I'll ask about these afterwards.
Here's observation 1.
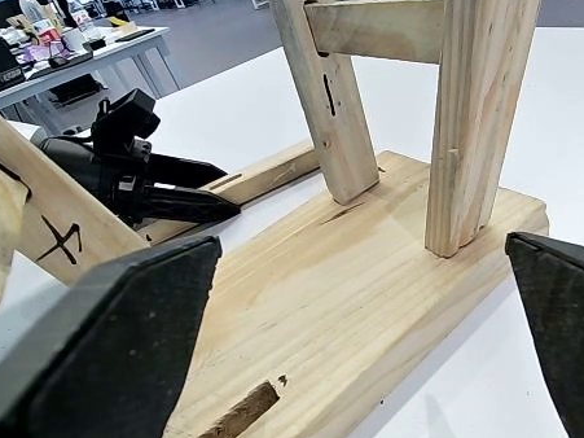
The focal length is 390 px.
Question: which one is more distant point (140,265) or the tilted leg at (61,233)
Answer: tilted leg at (61,233)

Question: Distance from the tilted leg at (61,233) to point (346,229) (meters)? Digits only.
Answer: 0.148

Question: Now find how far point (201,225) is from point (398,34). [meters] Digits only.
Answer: 0.261

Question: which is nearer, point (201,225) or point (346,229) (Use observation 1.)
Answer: point (346,229)

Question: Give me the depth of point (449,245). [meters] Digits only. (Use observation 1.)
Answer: 0.182

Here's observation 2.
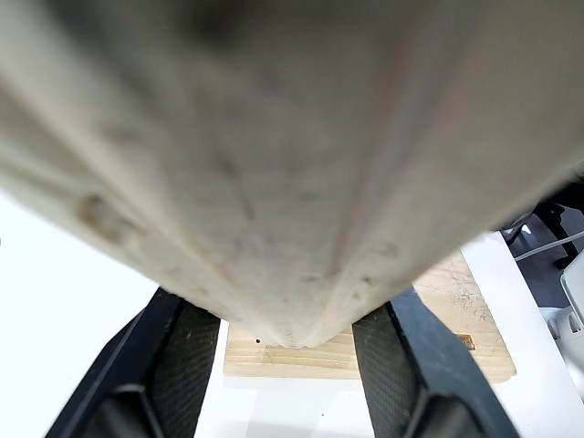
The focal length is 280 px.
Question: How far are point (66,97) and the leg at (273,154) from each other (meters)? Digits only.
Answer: 0.023

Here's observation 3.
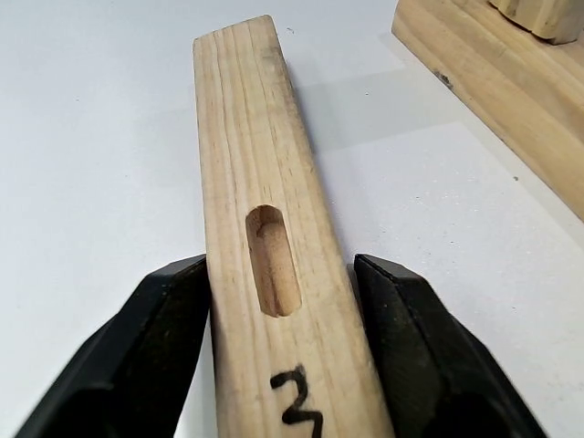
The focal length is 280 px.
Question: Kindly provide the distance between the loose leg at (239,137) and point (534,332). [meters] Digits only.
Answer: 0.126

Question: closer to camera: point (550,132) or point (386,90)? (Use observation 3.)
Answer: point (550,132)

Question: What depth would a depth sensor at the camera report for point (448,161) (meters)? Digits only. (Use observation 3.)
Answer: 0.128

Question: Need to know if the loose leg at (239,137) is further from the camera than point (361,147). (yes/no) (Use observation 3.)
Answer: no

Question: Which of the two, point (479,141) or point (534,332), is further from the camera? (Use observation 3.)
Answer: point (479,141)

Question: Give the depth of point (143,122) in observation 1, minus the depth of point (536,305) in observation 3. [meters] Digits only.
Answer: 0.270

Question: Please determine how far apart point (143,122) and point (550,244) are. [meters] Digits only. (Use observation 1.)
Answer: 0.354

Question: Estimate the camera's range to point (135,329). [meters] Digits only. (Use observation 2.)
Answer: 0.061

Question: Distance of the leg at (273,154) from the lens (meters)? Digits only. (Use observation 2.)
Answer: 0.033

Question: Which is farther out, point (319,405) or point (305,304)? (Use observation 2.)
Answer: point (319,405)

